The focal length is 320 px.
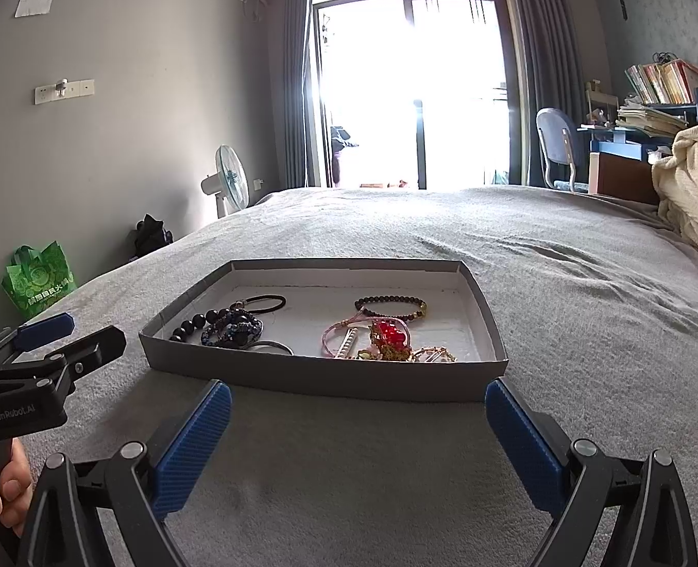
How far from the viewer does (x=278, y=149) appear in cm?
250.5

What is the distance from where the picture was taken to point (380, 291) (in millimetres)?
367

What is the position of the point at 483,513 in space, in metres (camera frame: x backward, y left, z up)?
(-0.119, -0.068, -0.117)

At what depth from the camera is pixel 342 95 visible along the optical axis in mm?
2677

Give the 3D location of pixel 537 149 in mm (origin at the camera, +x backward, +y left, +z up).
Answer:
(-1853, -1349, 985)

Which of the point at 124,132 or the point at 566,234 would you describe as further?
the point at 124,132

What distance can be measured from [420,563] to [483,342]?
0.18m

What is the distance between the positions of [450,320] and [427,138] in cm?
261.5

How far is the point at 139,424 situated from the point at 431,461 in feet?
0.66

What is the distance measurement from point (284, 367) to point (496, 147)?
2705mm

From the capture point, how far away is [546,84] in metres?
1.61

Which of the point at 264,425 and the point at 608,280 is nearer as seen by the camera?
the point at 264,425

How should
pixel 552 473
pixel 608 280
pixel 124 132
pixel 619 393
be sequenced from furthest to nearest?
1. pixel 124 132
2. pixel 608 280
3. pixel 619 393
4. pixel 552 473

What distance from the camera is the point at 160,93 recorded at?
4.472 ft

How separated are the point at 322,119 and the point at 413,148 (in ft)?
2.76

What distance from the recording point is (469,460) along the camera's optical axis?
0.15 metres

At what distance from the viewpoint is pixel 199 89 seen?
5.374 ft

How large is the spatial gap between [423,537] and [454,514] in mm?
21

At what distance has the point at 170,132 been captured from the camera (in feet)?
4.97

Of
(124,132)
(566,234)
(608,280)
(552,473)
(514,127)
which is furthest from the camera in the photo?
(514,127)

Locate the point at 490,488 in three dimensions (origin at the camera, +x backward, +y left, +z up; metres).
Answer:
(-0.132, -0.076, -0.110)

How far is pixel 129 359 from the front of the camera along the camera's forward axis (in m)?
0.25
